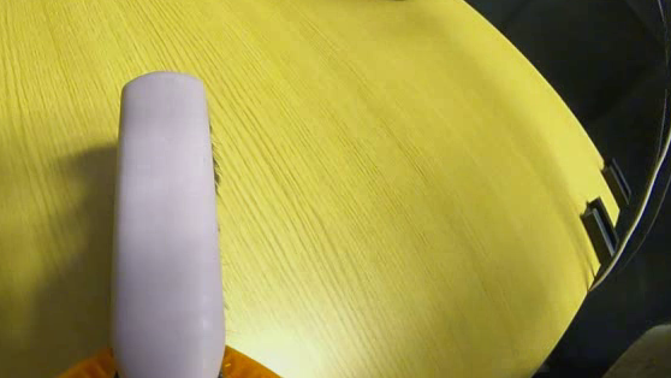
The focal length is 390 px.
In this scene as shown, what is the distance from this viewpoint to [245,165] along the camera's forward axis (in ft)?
0.702

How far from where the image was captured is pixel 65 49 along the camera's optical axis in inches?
7.26

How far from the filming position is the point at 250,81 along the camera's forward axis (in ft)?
0.797

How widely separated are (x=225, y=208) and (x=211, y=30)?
0.154 m

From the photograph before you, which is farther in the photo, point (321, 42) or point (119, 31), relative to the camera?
point (321, 42)

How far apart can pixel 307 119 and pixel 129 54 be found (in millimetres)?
127

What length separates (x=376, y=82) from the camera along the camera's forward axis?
0.304 metres

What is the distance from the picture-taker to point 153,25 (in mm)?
226

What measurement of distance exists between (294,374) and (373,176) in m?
0.145

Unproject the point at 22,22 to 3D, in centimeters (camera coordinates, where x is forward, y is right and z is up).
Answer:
(17.7, -20.3, 13.8)

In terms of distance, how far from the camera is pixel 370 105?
0.287m

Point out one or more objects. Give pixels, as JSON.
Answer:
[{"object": "pale lilac broom", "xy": [166, 240]}]

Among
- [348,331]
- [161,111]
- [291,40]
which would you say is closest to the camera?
[161,111]

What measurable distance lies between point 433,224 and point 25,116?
0.273m

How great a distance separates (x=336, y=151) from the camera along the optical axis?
0.251 meters

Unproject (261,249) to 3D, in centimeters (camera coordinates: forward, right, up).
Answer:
(19.8, -3.8, -3.6)

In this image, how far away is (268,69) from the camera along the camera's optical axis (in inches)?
10.06
